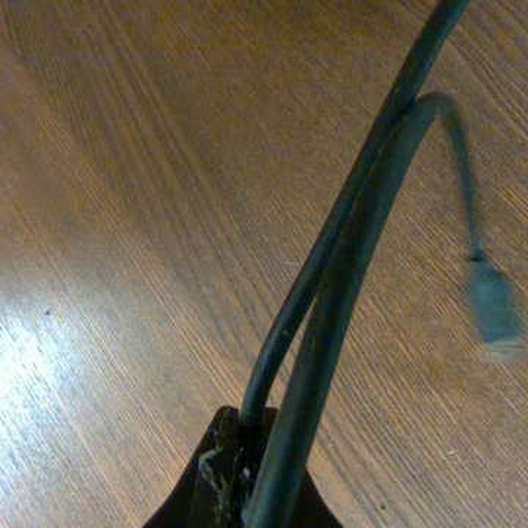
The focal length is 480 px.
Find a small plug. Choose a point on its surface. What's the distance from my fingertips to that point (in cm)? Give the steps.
Where the fingertips would meet: at (255, 433), depth ≈ 9.5 cm
Small plug: at (490, 286), depth ≈ 21.4 cm
Ahead = object depth - fingertip depth = 21.4 - 9.5 = 11.9 cm
Right of the fingertips ≈ 10.5 cm
Down from the fingertips ≈ -2.4 cm
Distance = √(ahead² + right² + down²) = √(11.9² + 10.5² + (-2.4)²) = 16.1 cm
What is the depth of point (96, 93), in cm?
28.2
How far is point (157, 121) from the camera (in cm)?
26.9
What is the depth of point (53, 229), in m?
0.282
